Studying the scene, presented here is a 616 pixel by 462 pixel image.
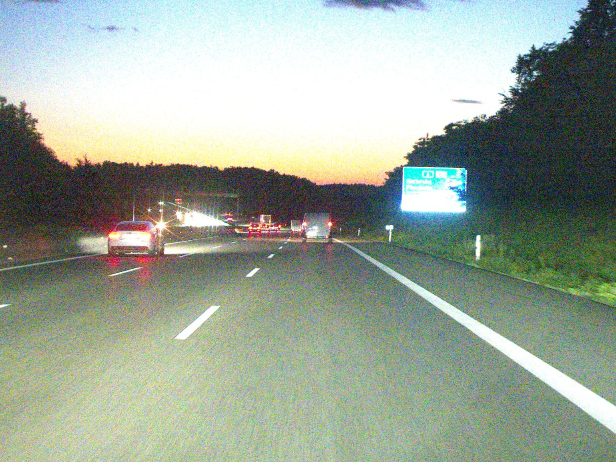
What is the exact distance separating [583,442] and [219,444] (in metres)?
2.47

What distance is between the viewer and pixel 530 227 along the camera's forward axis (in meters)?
67.1

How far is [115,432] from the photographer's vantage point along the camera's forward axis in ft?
31.2

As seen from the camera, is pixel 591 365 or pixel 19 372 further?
pixel 591 365

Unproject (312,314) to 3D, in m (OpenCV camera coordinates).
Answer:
(0.06, 1.27, 20.97)

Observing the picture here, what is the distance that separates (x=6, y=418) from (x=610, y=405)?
4.78m

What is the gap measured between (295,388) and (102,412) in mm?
2110

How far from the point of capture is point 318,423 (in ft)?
32.6

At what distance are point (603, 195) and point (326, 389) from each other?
40772mm

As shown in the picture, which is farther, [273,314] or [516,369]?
[273,314]

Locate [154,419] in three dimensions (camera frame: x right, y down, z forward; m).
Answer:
(-1.14, 1.39, 10.19)

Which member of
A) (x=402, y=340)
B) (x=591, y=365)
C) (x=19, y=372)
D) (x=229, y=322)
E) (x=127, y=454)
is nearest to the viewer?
(x=127, y=454)

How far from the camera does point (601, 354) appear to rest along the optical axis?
15131mm

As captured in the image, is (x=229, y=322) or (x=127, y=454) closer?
(x=127, y=454)

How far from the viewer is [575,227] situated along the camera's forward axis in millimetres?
55597

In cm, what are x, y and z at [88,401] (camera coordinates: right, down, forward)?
(-177, 136, 1111)

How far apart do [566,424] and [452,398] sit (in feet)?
5.13

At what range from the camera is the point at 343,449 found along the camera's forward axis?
8.75 metres

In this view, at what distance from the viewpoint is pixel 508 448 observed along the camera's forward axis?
29.3ft

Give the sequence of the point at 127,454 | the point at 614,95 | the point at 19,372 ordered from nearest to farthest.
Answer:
the point at 127,454 → the point at 19,372 → the point at 614,95

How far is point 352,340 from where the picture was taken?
54.7 ft

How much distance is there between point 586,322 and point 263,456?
38.7 ft

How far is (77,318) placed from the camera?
64.8 ft
